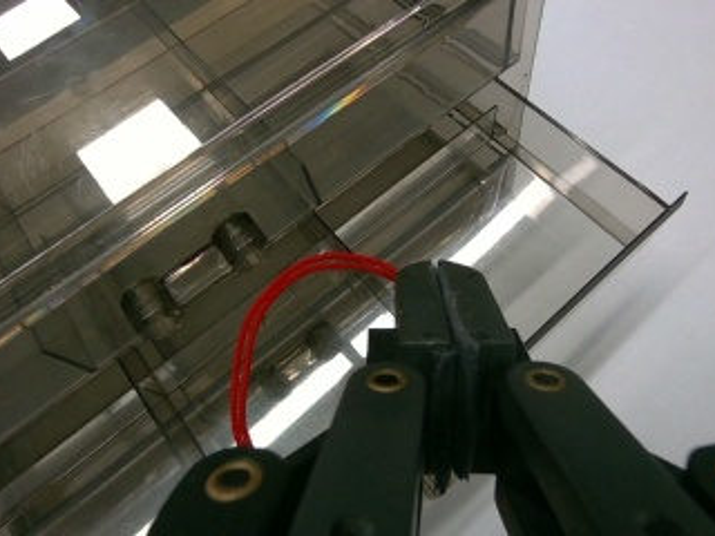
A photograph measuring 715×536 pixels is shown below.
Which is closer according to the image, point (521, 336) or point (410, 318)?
point (410, 318)

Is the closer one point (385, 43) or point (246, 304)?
point (385, 43)

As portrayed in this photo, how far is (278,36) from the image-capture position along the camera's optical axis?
17.8 centimetres

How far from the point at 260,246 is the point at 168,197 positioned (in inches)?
0.88

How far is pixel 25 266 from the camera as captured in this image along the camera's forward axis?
10.3 centimetres

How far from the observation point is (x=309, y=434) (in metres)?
0.179

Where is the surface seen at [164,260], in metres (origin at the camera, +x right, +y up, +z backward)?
(-0.043, 0.002, -0.112)

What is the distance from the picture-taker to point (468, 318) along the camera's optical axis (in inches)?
3.32

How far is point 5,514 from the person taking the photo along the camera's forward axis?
0.486 feet

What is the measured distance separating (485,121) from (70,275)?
0.132 metres

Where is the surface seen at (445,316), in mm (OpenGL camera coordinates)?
(16, -9, -88)

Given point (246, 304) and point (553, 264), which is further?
point (553, 264)

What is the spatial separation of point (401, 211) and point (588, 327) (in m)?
0.085

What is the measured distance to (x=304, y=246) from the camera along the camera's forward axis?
15.4cm

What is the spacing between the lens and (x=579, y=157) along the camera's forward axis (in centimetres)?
14.5

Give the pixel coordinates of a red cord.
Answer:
(246, 347)

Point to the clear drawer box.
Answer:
[260, 146]

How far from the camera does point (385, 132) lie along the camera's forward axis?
132 millimetres

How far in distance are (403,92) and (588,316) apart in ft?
0.383
